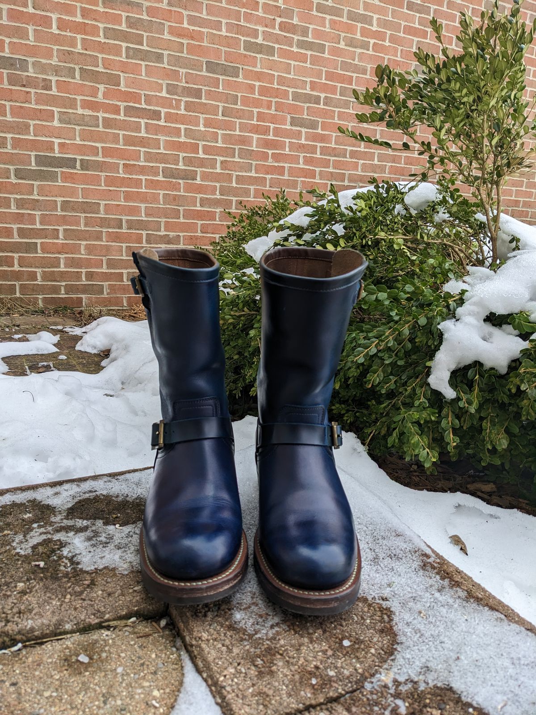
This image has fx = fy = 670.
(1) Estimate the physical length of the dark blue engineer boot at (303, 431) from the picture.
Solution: about 404 millimetres
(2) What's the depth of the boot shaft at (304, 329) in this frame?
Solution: about 743 millimetres
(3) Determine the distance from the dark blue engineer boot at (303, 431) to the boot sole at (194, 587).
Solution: about 223 millimetres
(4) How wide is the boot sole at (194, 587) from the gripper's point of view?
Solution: about 99 millimetres
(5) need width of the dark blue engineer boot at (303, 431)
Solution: about 93 millimetres
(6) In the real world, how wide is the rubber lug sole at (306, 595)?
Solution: about 100 millimetres
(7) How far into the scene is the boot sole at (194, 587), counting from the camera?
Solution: about 652 millimetres
